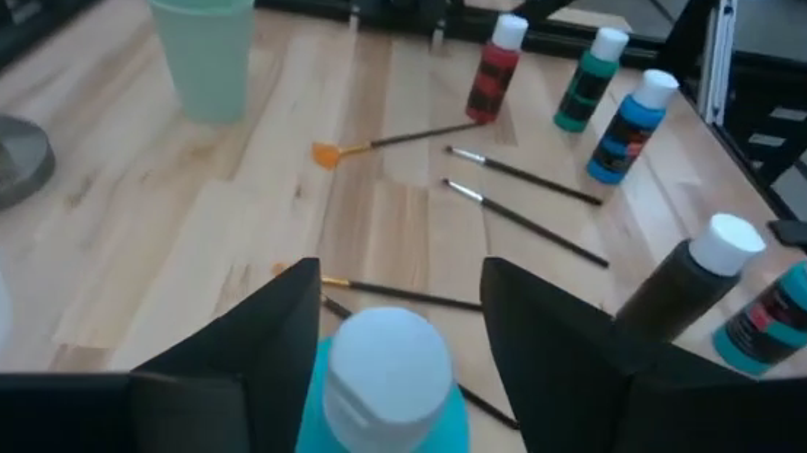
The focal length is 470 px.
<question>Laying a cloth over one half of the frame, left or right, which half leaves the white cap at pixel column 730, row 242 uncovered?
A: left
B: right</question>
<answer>A</answer>
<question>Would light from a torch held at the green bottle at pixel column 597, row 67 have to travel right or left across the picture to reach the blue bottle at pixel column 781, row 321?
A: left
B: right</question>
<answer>B</answer>
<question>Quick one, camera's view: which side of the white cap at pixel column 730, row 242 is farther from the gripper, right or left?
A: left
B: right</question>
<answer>B</answer>
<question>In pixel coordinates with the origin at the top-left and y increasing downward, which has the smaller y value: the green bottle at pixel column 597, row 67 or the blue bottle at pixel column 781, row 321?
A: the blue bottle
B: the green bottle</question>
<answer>B</answer>
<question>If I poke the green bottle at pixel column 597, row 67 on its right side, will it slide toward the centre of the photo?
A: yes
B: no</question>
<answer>A</answer>
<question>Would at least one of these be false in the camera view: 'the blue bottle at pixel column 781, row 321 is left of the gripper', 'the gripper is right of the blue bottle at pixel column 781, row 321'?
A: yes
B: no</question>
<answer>A</answer>
